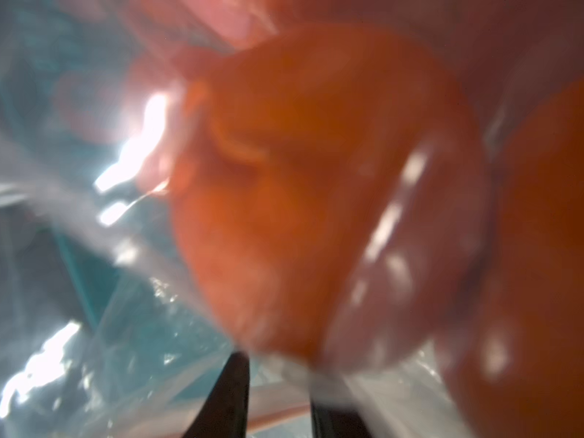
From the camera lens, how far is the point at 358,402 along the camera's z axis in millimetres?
75

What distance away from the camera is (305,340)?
95mm

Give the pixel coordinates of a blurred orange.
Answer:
(283,190)

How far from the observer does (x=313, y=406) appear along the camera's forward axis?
0.227 feet

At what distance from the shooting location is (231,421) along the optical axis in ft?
0.201
